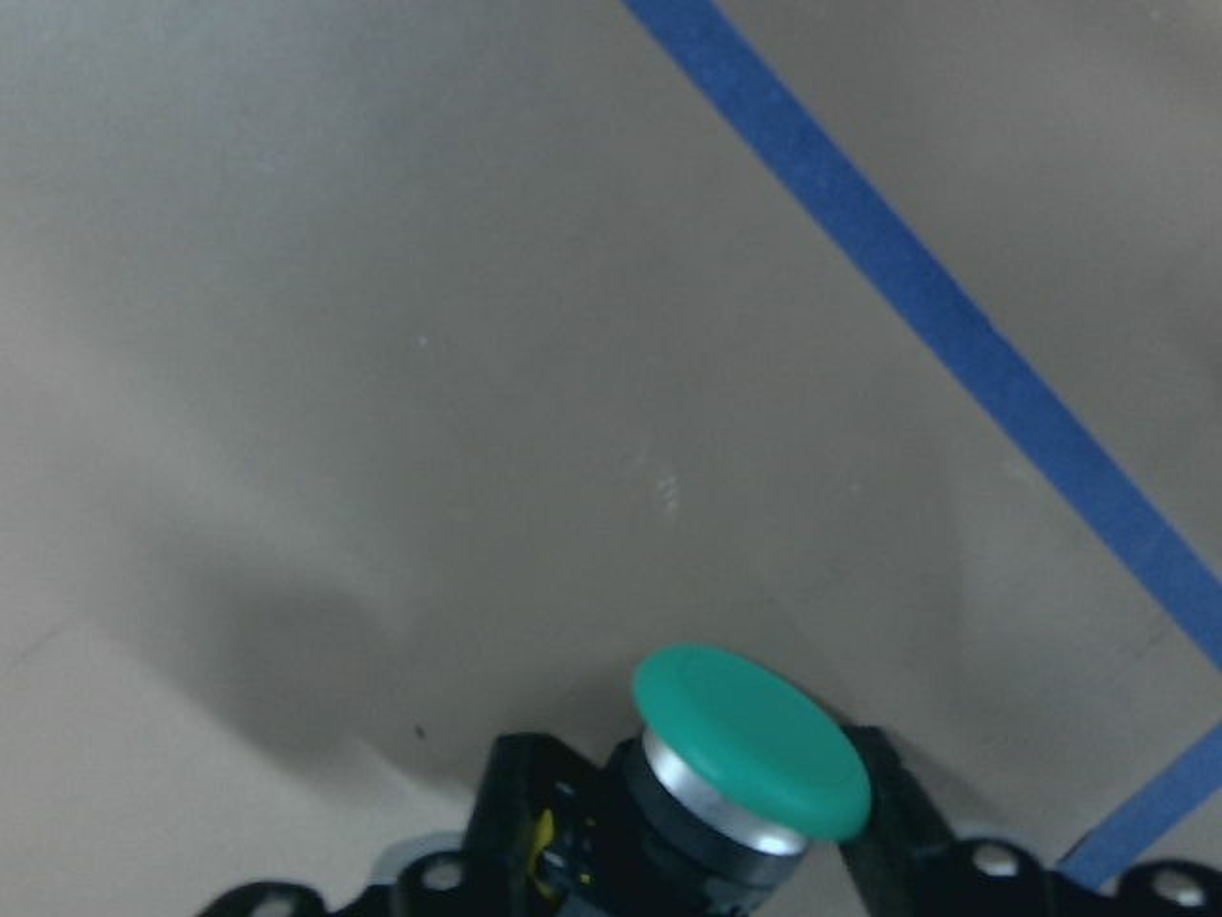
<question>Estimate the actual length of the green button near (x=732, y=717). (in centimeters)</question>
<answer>3.9 centimeters</answer>
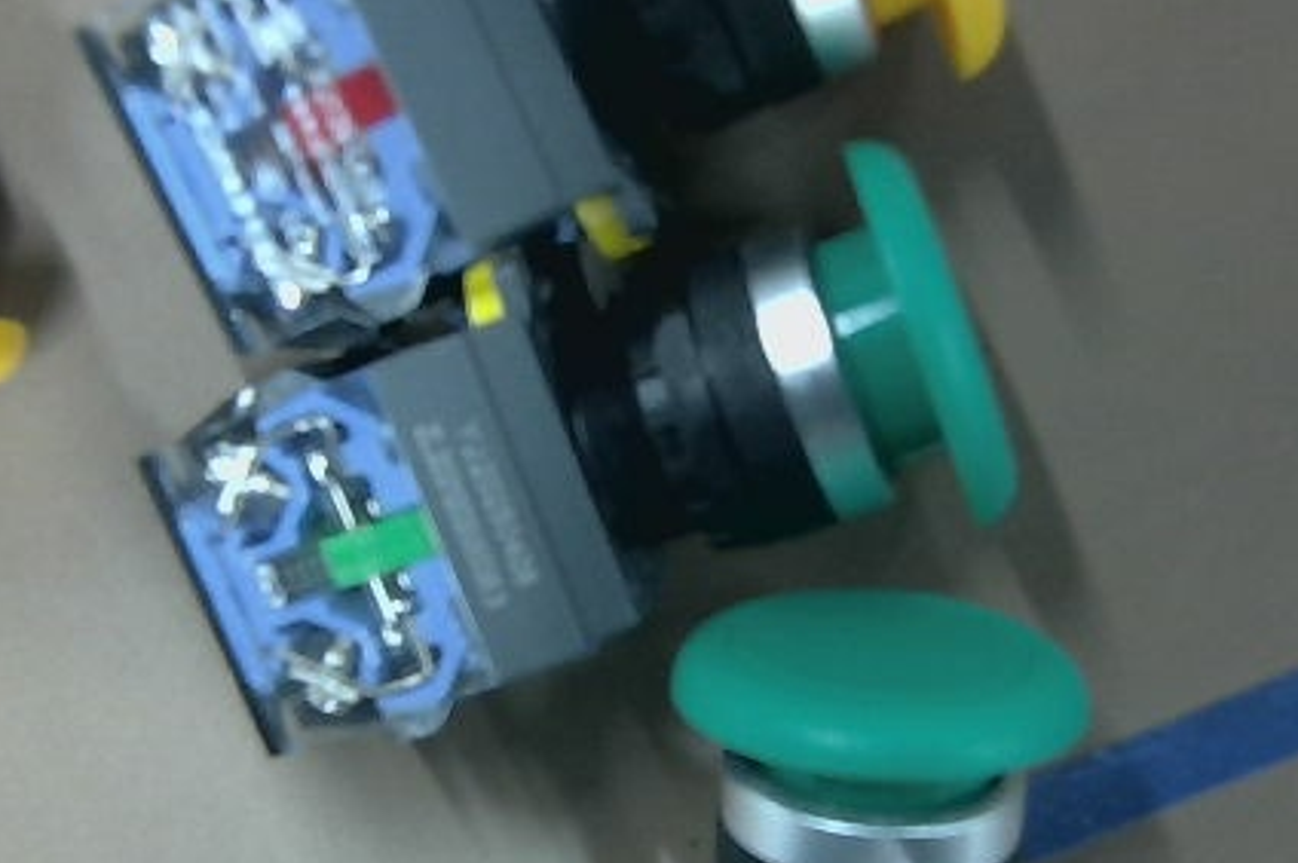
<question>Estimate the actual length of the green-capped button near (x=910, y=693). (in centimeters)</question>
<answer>4.0 centimeters</answer>
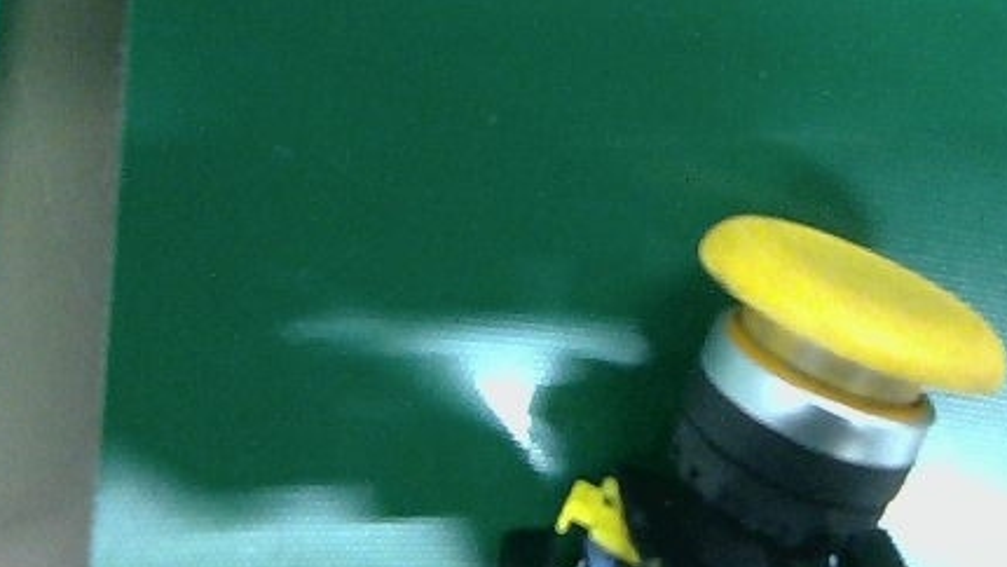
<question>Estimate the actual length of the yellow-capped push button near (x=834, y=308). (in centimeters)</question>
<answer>4.0 centimeters</answer>
